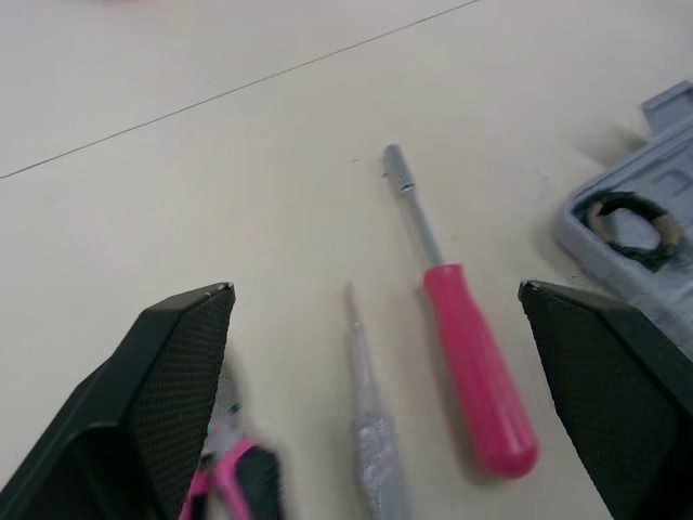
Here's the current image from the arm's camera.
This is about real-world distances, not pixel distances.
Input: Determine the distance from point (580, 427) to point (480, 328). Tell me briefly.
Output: It comes to 11.2 centimeters.
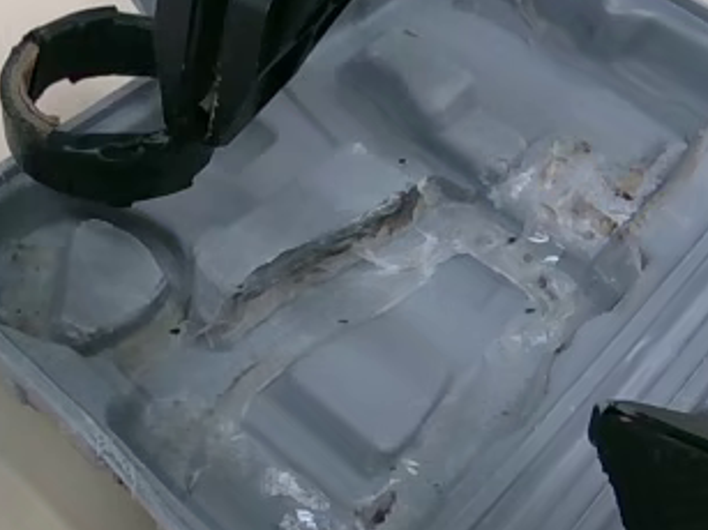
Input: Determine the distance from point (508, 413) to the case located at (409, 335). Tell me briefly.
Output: It comes to 2.7 centimeters.
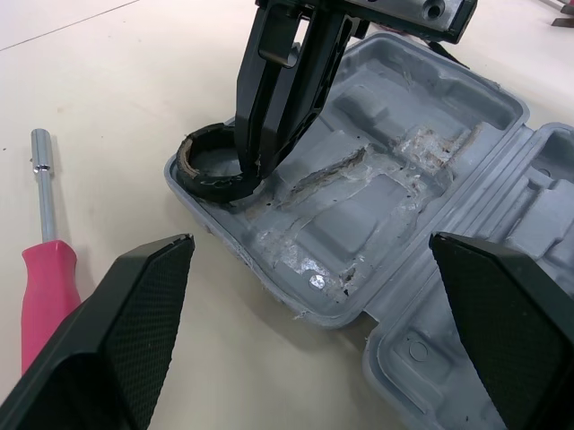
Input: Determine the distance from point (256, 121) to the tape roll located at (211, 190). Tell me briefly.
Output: It comes to 4.0 centimeters.
